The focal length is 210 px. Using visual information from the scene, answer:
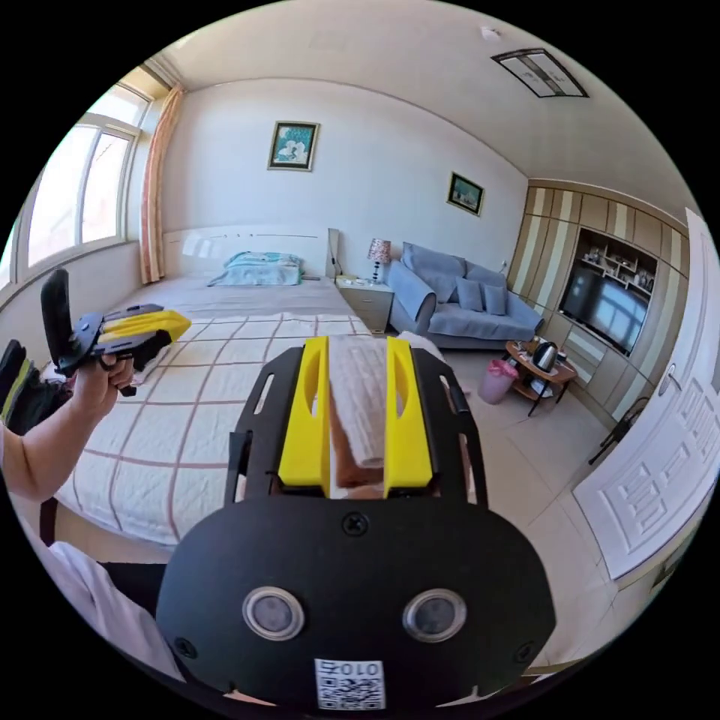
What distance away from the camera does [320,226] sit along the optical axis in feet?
6.463

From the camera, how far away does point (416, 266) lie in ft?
7.212

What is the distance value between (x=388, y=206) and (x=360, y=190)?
1.195ft

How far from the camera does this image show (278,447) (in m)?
0.067

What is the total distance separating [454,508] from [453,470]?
0.054 ft

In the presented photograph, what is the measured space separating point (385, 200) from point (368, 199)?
19.2 cm

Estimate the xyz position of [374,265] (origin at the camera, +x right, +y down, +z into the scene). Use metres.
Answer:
(0.172, -1.216, 2.358)

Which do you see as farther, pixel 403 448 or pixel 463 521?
pixel 403 448

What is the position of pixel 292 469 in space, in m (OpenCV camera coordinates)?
(-0.022, 0.033, 0.062)

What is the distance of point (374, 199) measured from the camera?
74.84 inches

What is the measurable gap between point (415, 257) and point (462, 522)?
8.454 ft

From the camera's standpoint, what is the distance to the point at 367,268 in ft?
7.755

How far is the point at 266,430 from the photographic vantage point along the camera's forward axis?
0.235 ft

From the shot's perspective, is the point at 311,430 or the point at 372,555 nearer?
the point at 372,555

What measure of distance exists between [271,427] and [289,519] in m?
0.036

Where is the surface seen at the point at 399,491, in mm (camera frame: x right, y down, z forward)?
(13, 40, 60)

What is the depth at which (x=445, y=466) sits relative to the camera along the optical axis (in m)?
0.063

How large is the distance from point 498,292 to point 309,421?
3.292m

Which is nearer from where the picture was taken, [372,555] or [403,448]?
[372,555]

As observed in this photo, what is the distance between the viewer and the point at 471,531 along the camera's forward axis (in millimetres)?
41

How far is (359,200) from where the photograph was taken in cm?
188.0
